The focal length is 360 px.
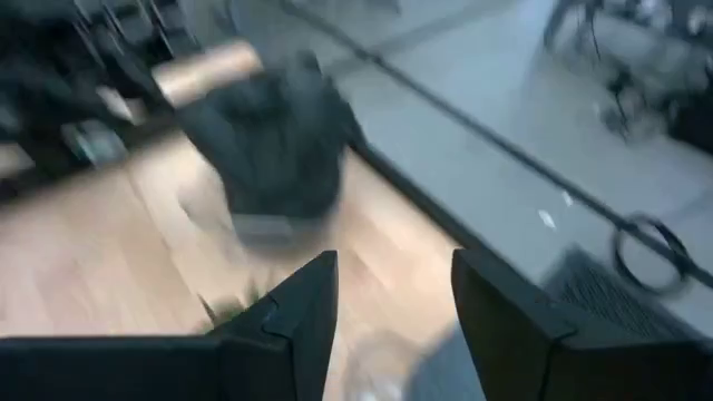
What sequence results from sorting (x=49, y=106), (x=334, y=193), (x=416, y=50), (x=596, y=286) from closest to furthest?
(x=49, y=106) < (x=334, y=193) < (x=596, y=286) < (x=416, y=50)

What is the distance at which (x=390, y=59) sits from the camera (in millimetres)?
2215

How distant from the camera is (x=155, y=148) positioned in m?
0.550

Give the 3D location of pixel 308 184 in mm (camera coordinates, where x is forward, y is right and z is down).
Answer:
(422, -59, -22)

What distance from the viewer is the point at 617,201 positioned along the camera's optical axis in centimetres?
161.9

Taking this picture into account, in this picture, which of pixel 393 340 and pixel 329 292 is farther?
pixel 393 340

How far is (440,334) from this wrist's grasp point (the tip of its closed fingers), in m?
0.325

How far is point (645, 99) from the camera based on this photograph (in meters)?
2.040

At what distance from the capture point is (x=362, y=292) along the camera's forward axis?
0.424 metres

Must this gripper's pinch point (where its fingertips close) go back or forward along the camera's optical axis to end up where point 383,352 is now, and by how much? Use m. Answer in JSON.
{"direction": "forward", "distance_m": 0.275}

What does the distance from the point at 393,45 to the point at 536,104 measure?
0.953 metres

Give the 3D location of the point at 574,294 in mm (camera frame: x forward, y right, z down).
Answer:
(722, 441, 186)

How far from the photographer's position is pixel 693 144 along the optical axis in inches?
73.11

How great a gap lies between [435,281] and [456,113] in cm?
167.0

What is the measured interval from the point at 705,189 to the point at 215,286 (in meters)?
2.222

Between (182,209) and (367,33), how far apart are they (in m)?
2.229

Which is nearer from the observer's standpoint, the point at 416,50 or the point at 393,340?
the point at 393,340

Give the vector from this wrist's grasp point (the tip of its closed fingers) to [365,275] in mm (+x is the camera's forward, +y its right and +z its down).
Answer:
(327, -1, 70)

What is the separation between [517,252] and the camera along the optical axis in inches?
56.51

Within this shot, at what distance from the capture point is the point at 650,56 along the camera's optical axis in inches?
90.37

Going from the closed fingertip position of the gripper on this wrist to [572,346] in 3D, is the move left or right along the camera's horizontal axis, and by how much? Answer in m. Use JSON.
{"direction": "right", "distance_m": 0.022}

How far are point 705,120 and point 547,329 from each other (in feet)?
8.081

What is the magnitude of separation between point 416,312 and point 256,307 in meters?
0.369

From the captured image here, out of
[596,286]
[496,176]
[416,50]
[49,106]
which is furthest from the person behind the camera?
[416,50]

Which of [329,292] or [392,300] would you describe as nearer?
[329,292]

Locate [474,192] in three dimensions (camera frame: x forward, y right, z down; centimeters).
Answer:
(161.3, 52.4, -5.0)

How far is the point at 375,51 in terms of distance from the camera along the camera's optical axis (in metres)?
2.259
